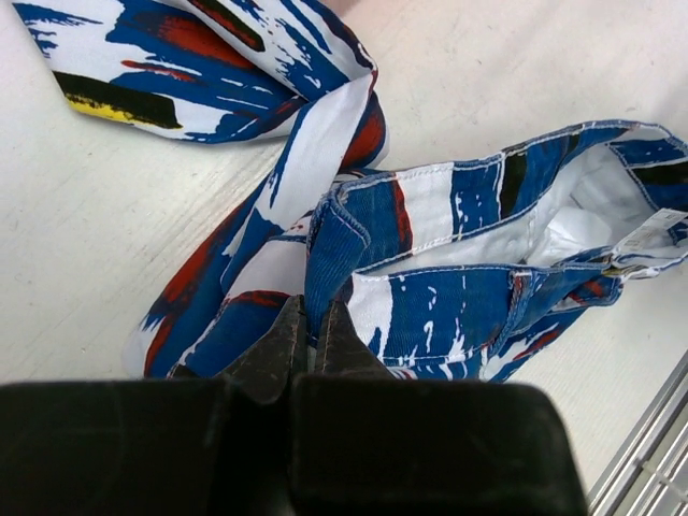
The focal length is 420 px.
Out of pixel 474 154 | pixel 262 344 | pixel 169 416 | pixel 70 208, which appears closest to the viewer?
pixel 169 416

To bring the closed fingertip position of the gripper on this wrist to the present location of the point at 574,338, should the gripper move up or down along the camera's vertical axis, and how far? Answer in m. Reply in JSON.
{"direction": "down", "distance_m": 0.047}

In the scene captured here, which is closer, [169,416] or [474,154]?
[169,416]

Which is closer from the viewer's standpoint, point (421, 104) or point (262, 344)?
point (262, 344)

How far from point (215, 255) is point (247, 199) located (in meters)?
0.044

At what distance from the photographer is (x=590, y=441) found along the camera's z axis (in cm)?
35.5

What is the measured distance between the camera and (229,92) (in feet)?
0.937

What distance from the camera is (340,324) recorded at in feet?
0.379

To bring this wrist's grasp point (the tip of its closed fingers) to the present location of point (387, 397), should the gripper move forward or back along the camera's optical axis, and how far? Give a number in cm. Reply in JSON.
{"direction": "back", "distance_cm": 11.6}

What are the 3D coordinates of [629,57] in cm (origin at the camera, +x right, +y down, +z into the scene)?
(25.5, -17.8, 36.3)

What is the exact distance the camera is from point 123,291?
275mm

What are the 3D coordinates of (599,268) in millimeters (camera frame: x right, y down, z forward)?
(166, 4, 263)

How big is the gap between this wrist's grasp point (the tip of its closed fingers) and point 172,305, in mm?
162

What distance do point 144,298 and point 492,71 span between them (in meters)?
0.312

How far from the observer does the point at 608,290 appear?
0.270 metres

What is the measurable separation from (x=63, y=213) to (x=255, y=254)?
0.124 m

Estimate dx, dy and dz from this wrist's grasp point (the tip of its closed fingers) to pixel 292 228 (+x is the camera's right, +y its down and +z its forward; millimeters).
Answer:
(-22, -38, 124)

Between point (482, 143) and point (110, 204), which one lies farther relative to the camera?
point (482, 143)

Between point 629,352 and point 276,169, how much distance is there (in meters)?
0.337

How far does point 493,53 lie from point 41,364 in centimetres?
39.5

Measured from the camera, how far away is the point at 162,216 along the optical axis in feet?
0.918

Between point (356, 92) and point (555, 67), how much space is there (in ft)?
0.603

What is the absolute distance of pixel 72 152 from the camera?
26.8 centimetres

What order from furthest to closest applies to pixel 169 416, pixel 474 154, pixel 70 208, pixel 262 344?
pixel 474 154 → pixel 70 208 → pixel 262 344 → pixel 169 416

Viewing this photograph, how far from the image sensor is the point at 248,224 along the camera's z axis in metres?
0.280

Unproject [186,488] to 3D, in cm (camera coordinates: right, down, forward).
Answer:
(-1.2, 1.8, 3.3)

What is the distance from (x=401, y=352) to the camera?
0.209m
